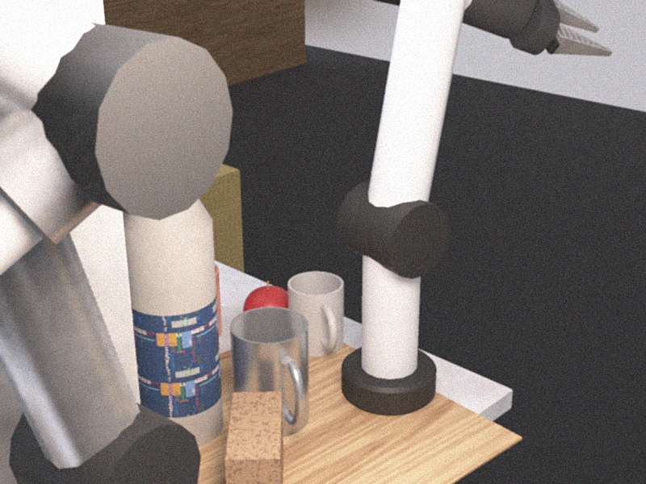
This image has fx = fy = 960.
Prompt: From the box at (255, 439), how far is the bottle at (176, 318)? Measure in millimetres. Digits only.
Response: 141

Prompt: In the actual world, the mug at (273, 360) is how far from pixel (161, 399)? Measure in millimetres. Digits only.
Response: 118

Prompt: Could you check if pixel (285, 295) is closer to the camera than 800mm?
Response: No

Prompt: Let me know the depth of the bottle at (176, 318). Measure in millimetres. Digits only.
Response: 920

